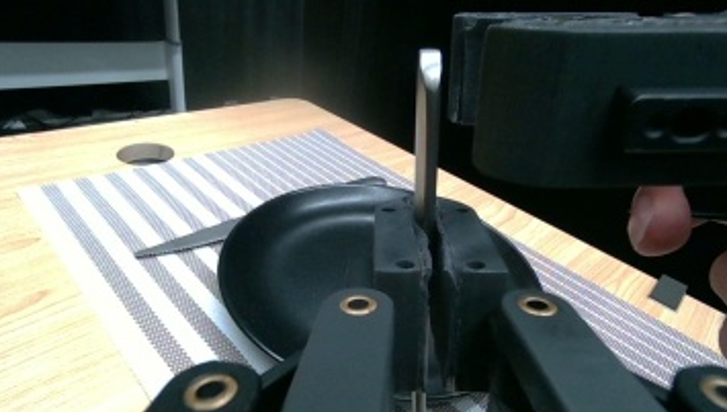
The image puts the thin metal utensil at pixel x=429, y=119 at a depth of 0.093 meters.
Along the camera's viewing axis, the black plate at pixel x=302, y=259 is 0.314 meters out.
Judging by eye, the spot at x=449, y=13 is 1.329 meters from the camera.
